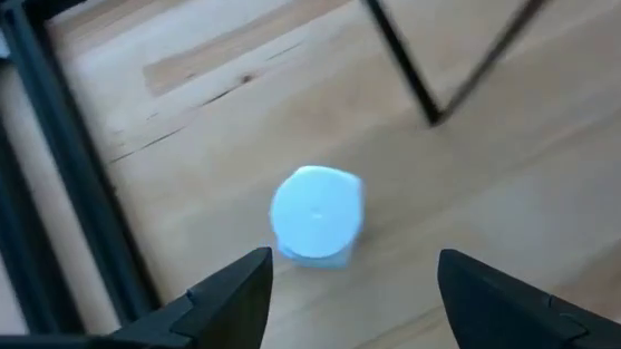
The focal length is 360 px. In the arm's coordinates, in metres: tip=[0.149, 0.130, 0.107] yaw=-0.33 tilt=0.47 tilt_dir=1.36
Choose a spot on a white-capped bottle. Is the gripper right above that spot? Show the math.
White-capped bottle: pixel (318, 214)
Going straight down, the gripper lands at: (359, 256)
Offset right in the picture ≈ -0.019 m
Offset up in the picture ≈ 0.020 m
Picture right, in the arm's axes = (cos(yaw), sin(yaw)) = (cos(-0.33), sin(-0.33)) = (0.946, -0.324)
Picture up, in the arm's axes = (-sin(yaw), cos(yaw)) = (0.324, 0.946)
Move = offset right · picture right + offset up · picture up = -0.019 · (0.946, -0.324) + 0.020 · (0.324, 0.946) = (-0.011, 0.025) m
Target = tip + move = (0.149, 0.130) + (-0.011, 0.025) = (0.138, 0.155) m
Length of the move = √((-0.011)² + 0.025²) = 0.027 m
Lined up (within 0.02 m)? 0.027 ≥ 0.02, so no
